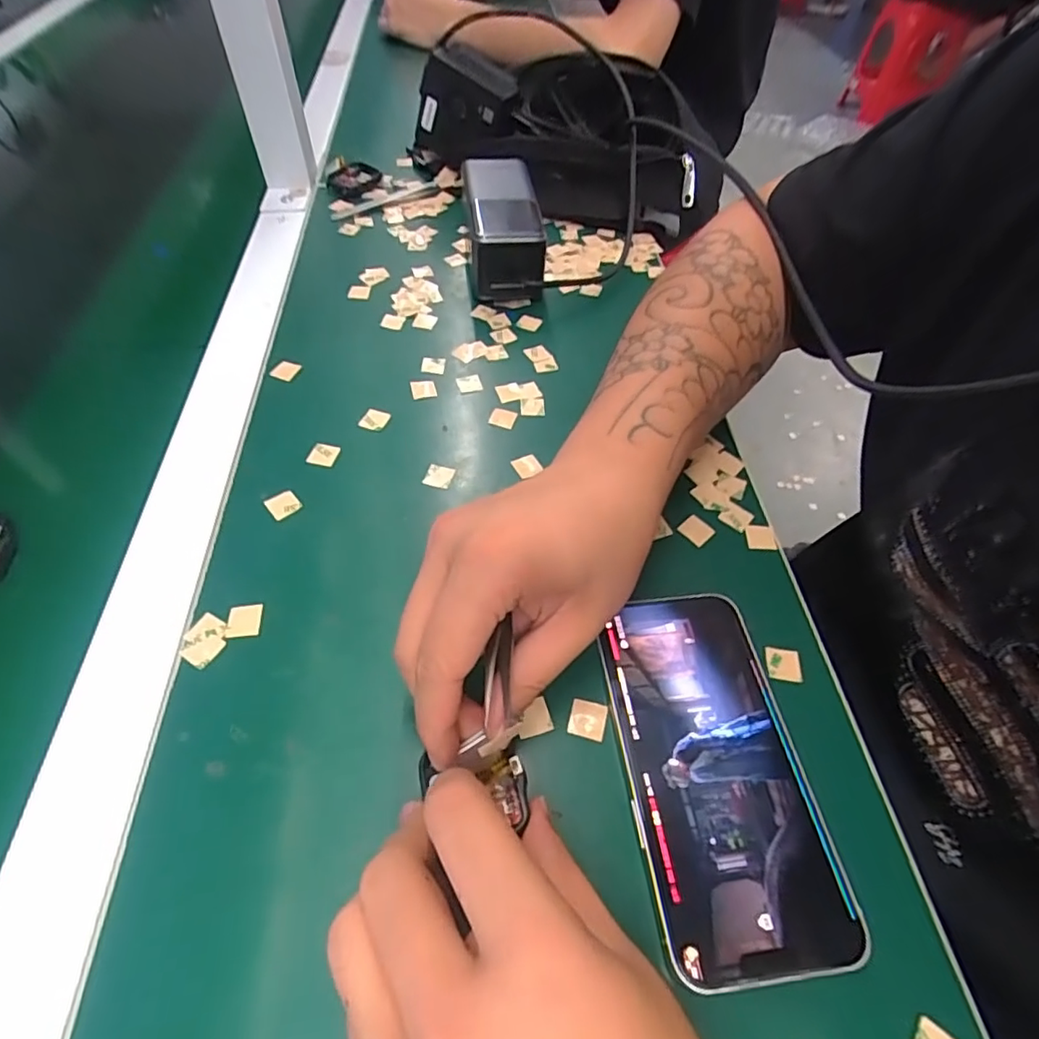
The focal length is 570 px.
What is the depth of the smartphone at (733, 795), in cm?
23.7
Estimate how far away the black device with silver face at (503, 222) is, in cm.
45.0
